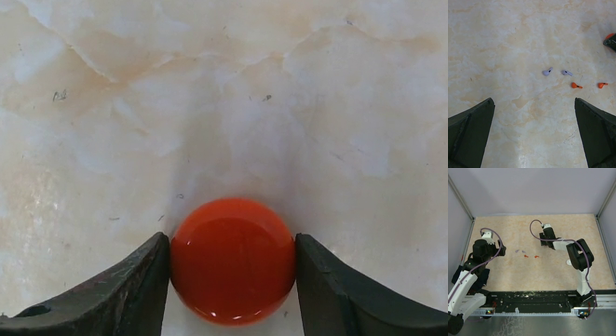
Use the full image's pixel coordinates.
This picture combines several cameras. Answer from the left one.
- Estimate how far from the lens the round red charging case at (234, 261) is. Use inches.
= 5.1
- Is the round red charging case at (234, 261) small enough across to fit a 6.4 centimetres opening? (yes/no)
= yes
